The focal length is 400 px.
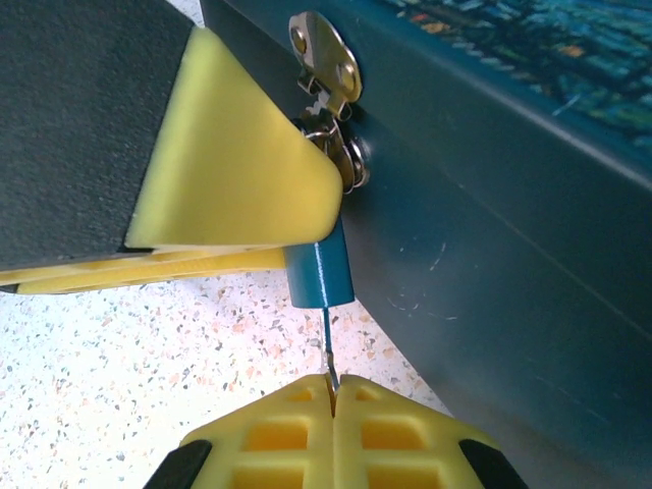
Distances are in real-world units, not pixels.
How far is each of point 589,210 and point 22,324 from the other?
10.36 inches

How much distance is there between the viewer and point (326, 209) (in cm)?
7.7

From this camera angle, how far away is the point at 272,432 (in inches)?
2.88

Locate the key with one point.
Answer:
(328, 344)

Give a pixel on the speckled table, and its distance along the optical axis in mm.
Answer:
(122, 346), 188 mm

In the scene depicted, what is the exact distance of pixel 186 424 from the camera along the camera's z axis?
0.16 m

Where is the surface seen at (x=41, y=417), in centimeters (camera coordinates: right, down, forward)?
(-13.3, 7.9, 18.4)

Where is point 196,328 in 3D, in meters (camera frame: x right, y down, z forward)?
(-0.059, 0.036, 0.180)

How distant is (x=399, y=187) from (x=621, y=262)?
44 millimetres

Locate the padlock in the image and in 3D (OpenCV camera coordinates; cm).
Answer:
[319, 274], at (-0.2, 0.5, 8.2)

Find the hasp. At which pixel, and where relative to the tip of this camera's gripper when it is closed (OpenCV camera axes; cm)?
(323, 56), offset (-0.2, -6.9, -2.2)

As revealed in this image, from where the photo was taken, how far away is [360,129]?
0.08 metres

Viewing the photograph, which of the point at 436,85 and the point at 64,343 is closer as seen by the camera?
the point at 436,85

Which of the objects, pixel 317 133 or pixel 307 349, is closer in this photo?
pixel 317 133

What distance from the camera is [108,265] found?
71mm

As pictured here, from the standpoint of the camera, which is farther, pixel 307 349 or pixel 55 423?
pixel 55 423

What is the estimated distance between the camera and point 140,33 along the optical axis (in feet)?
0.18

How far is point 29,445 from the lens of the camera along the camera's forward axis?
17.9cm

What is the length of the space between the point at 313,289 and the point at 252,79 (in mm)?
41

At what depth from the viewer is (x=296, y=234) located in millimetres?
72

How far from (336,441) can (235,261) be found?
46 millimetres
